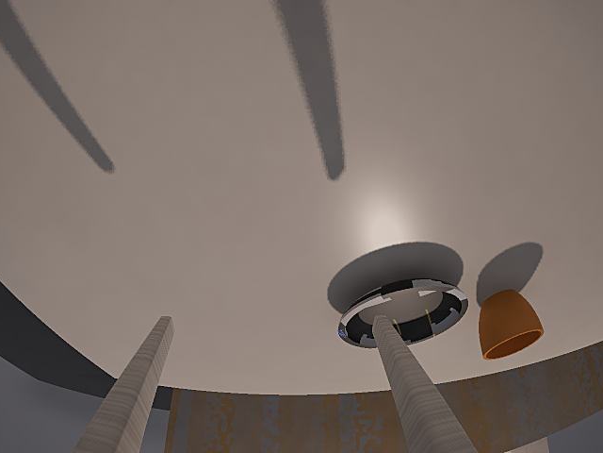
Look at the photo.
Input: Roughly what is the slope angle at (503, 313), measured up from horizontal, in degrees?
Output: 78
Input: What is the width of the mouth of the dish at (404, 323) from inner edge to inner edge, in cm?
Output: 7.4
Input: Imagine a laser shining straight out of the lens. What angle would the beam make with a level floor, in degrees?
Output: 43
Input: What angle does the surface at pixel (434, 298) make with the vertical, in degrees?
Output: 90
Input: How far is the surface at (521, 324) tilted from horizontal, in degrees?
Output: 88
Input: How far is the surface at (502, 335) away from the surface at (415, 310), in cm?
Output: 6.2
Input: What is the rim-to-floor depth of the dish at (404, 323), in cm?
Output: 1.1
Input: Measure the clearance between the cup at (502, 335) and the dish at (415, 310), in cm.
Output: 2.3
